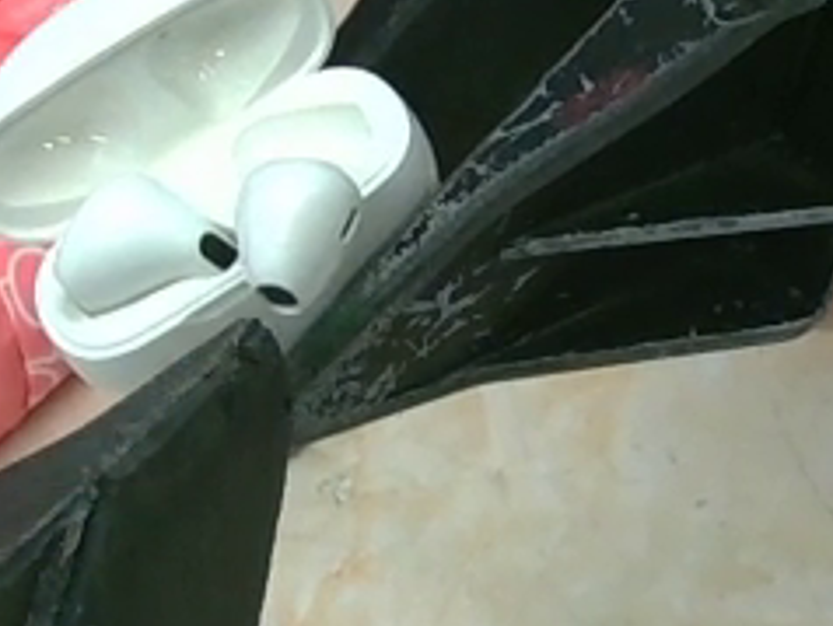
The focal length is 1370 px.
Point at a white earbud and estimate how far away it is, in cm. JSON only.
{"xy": [134, 239], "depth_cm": 15.0}
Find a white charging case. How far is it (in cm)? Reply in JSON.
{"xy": [183, 75], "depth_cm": 15.8}
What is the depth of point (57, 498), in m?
0.095
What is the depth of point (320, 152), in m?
0.160
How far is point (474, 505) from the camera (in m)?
0.400
